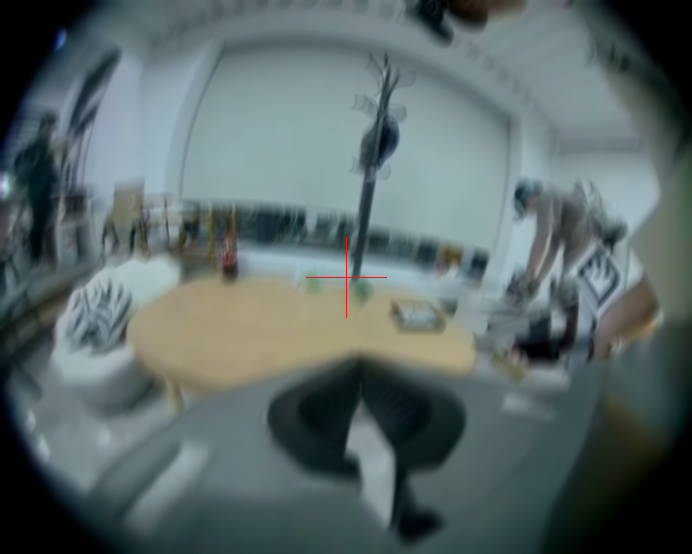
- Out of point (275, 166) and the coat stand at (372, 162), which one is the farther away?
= point (275, 166)
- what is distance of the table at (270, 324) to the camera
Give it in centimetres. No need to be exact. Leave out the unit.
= 35
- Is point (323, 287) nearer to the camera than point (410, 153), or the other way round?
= point (323, 287)
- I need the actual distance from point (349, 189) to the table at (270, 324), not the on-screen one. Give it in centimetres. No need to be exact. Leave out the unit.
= 118
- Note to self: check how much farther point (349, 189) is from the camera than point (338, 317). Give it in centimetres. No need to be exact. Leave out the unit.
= 79
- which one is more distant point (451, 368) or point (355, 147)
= point (355, 147)
